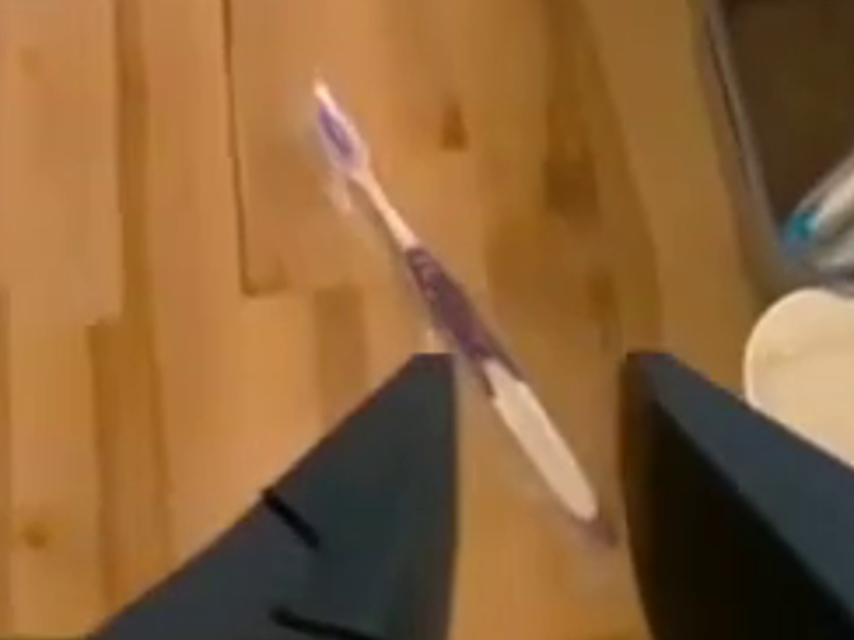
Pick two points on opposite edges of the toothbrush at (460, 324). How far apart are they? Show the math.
Actual span ~ 18.7 cm
Edge pixels: (316, 109), (609, 545)
Span in the image = sqrt((609 - 316)**2 + (545 - 109)**2) = 525 px
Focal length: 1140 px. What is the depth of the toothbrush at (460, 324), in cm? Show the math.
Depth = focal length * actual span / span in the image = 1140 * 18.7 / 525 = 40.6 cm
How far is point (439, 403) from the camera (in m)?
0.091
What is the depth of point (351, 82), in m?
0.429
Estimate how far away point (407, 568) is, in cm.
6.7
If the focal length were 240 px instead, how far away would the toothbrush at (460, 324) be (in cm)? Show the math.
Depth = focal length * actual span / span in the image = 240 * 18.7 / 525 = 8.5 cm
